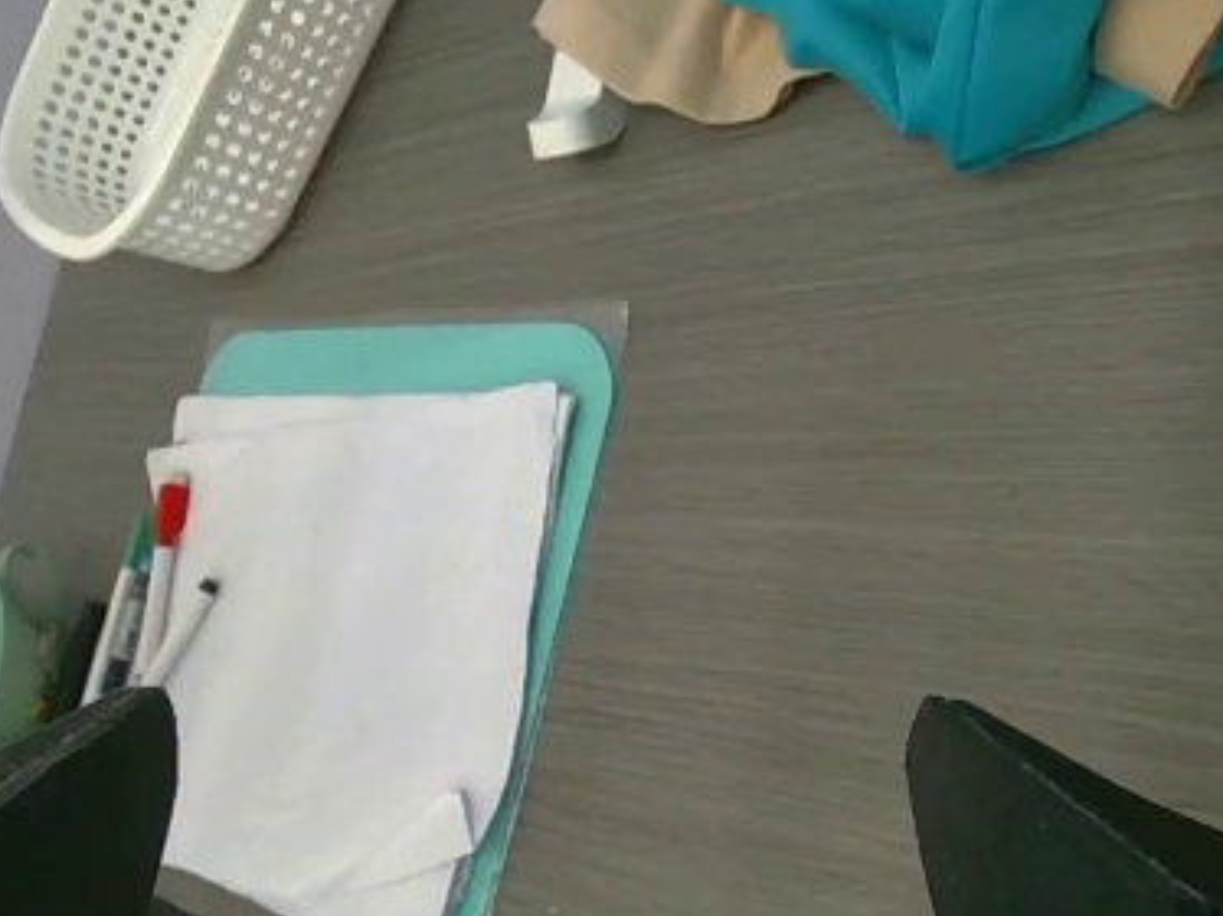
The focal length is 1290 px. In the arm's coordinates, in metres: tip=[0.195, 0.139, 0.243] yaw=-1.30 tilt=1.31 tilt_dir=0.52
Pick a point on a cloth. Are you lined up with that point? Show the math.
Cloth: at (629, 8)
Spot straight below the gripper: (1190, 876)
Gap right in the image: about -0.149 m
Gap up in the image: about 0.339 m
Image right, in the arm's axes = (cos(yaw), sin(yaw)) = (cos(-1.30), sin(-1.30)) = (0.267, -0.964)
Image up, in the arm's axes = (-sin(yaw), cos(yaw)) = (0.964, 0.267)
Move = gap right * image right + gap up * image up = -0.149 * (0.267, -0.964) + 0.339 * (0.964, 0.267) = (0.287, 0.234) m
Target = tip + move = (0.195, 0.139) + (0.287, 0.234) = (0.482, 0.373) m
Length of the move = sqrt(0.287^2 + 0.234^2) = 0.370 m
Lined up (within 0.02 m)? 0.370 >= 0.02, so no
